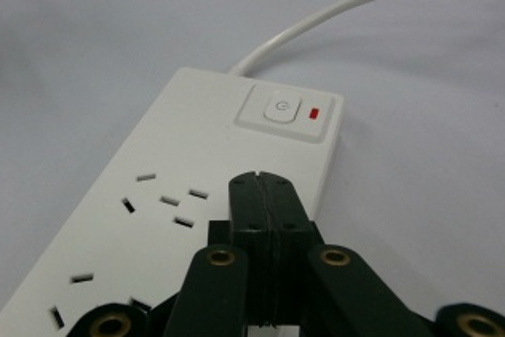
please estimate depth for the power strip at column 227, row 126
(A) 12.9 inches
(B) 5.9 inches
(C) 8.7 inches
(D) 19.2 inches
B
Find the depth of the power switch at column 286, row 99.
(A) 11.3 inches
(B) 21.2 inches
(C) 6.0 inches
C
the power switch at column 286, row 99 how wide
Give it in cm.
1.2 centimetres.
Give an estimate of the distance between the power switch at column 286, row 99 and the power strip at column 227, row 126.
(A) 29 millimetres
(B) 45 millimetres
A
